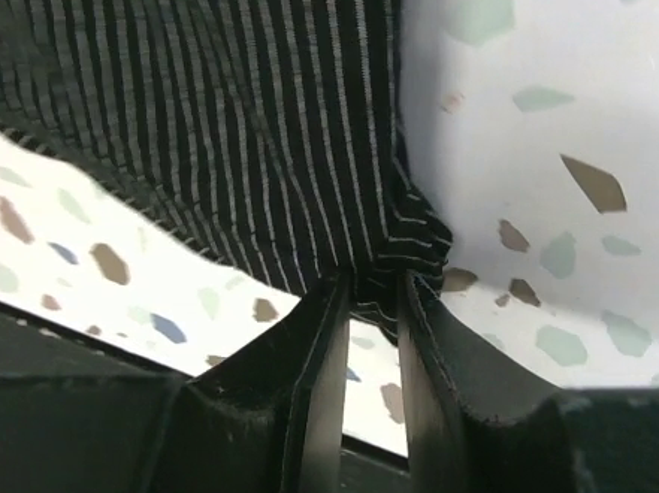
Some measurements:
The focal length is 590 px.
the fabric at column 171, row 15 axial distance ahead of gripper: 4.0 cm.
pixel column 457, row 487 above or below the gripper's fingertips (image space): Below.
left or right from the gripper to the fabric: Left.
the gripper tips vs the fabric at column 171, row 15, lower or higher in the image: Lower.
